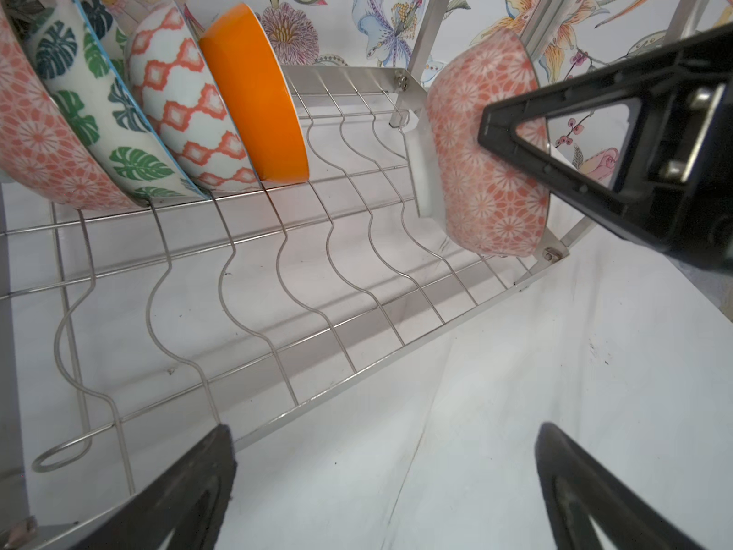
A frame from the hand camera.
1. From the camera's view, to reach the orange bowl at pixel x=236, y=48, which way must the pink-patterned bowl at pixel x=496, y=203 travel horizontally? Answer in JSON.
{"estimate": "left"}
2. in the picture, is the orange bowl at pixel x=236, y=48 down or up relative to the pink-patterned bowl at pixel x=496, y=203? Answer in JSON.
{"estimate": "up"}
